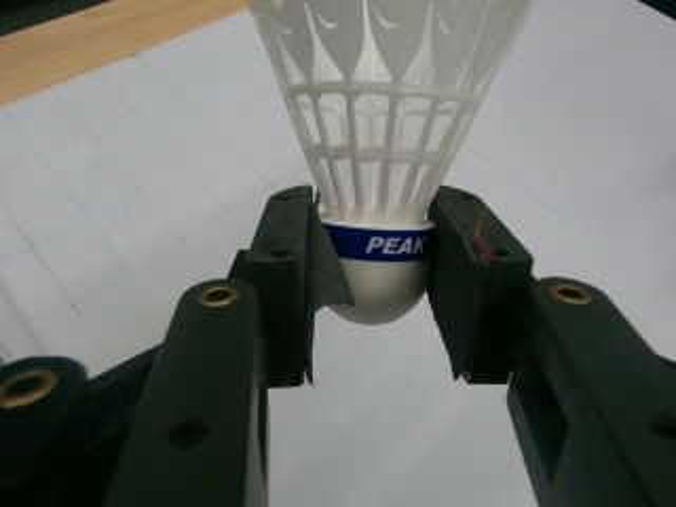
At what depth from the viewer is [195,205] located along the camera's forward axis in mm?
257

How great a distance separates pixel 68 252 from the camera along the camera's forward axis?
236 mm

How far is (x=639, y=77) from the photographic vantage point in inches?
13.92

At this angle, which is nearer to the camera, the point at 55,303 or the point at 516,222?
the point at 55,303

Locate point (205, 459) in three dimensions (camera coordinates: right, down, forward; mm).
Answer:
(-14, 22, 48)

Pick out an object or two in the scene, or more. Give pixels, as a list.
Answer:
- blue band [379, 246]
- feather skirt [385, 96]

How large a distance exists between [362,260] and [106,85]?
28.2cm

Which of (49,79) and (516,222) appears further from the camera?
(49,79)

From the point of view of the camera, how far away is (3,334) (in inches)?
8.28

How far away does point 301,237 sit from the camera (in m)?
0.088

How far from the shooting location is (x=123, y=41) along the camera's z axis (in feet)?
1.149

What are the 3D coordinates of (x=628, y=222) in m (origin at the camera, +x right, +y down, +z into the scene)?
(0.178, -0.019, 0.276)

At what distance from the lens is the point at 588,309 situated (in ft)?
0.239

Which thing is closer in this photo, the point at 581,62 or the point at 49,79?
the point at 49,79

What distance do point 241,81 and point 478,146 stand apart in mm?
166

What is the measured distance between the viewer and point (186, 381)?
5.9 centimetres

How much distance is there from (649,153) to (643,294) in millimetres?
119

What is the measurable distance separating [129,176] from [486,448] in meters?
0.235
